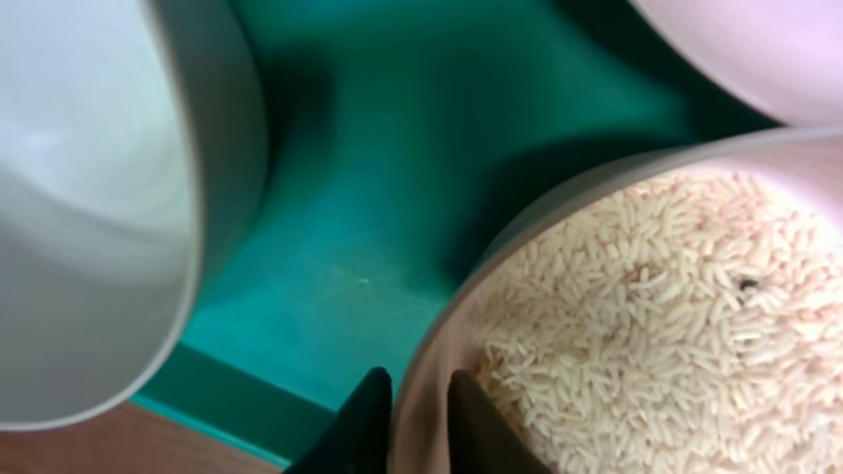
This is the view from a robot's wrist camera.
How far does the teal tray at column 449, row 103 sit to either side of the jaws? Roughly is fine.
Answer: 7 mm right.
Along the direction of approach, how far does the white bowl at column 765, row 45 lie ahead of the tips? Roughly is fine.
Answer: ~18 mm.
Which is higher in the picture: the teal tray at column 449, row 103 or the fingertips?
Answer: The teal tray at column 449, row 103.
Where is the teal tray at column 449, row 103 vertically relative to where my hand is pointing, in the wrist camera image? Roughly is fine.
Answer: 58 mm up.
